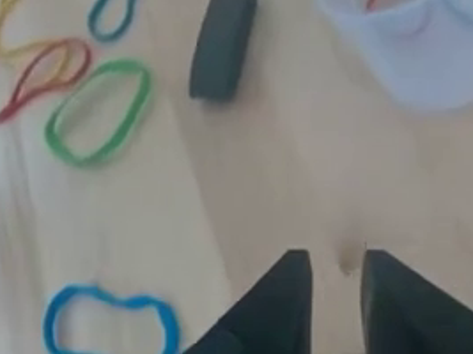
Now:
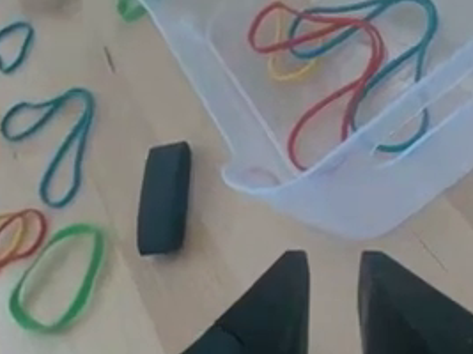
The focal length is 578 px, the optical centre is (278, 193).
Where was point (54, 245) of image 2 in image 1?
[96, 78]
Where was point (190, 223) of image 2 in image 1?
[246, 72]
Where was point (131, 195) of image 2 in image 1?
[187, 37]
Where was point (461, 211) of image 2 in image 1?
out of view
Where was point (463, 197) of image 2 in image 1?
out of view
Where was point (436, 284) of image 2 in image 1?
out of view
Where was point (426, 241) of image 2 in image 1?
out of view
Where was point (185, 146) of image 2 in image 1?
out of view
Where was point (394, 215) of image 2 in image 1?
out of view
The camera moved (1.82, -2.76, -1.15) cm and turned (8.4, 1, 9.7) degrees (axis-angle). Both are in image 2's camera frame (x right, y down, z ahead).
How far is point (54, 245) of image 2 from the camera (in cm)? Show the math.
Match in image 1: (96, 78)
Lens distortion: small
With the camera's turn undone = (96, 78) rotated by (-8.4, -1, -9.7) degrees = (78, 196)
Parallax in y = 196 - 245 = -49 px
Pixels from centre = 196 - 193 = 3 px
Depth = (focal length × move down - pixels from centre × move ahead) / parallax = (578 × (-2.76) - 3 × (-1.15)) / (-49) = (-1595.28 - (-3.45)) / (-49) = -1591.83 / (-49) = 32.5 cm
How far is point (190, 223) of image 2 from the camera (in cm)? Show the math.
Match in image 1: (246, 72)
Lens distortion: small
With the camera's turn undone = (246, 72) rotated by (-8.4, -1, -9.7) degrees = (224, 166)
Parallax in y = 166 - 223 = -57 px
Pixels from centre = 166 - 193 = -27 px
Depth = (focal length × move down - pixels from centre × move ahead) / parallax = (578 × (-2.76) - (-27) × (-1.15)) / (-57) = (-1595.28 - 31.05) / (-57) = -1626.33 / (-57) = 28.5 cm
